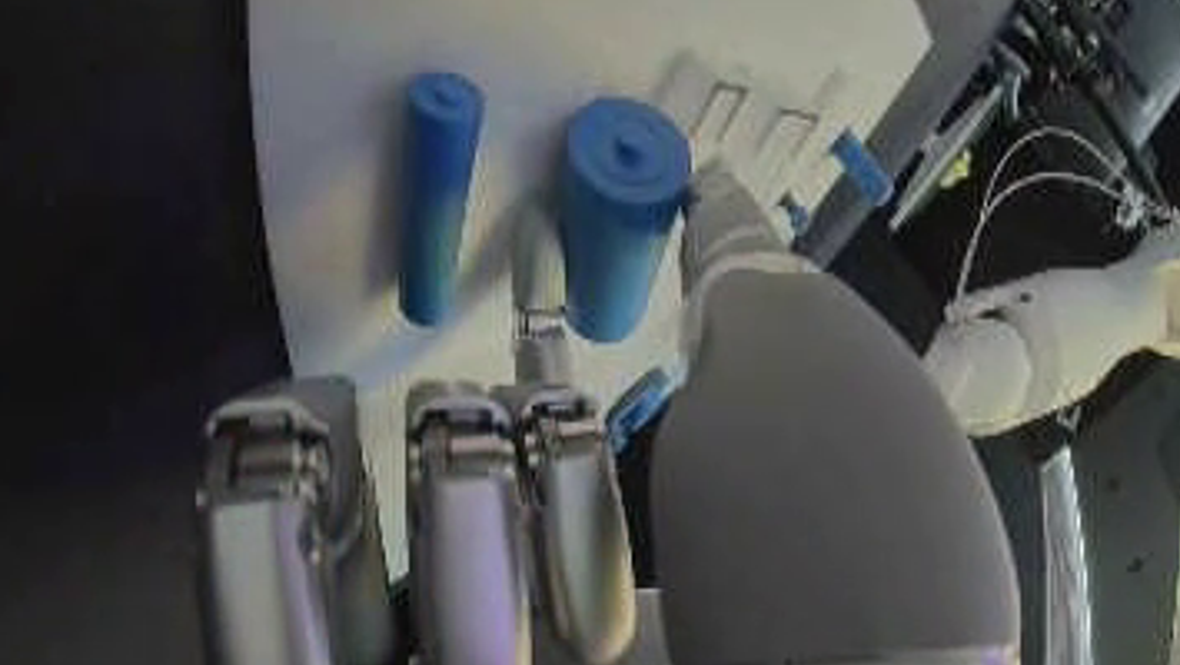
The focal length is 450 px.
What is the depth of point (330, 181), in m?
0.07
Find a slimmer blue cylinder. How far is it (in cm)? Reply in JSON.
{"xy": [437, 197], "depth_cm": 7.9}
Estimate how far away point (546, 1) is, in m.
0.08
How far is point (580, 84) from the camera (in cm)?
10.6
